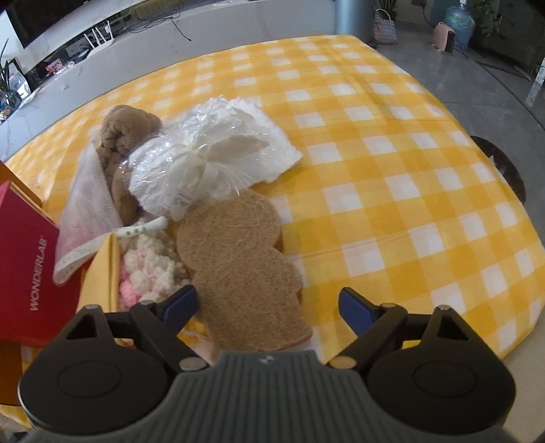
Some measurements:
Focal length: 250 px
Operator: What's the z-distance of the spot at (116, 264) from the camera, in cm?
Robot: 15.9 cm
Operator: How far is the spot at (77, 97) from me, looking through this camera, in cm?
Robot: 113.2 cm
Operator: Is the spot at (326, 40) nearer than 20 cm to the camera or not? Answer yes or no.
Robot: No
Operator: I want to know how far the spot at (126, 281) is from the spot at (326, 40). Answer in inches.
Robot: 19.2 in
